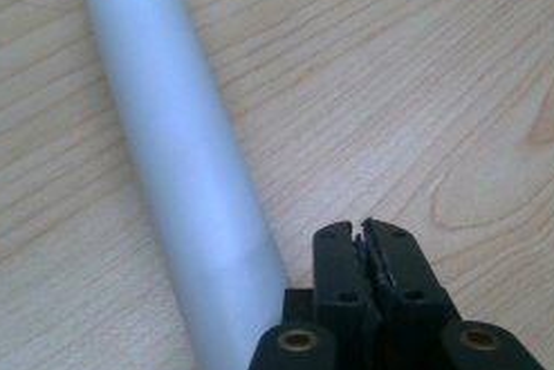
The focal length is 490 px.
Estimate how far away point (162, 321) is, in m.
0.118
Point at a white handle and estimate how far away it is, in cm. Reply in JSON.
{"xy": [178, 178], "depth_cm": 10.8}
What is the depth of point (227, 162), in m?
0.110
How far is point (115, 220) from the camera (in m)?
0.123
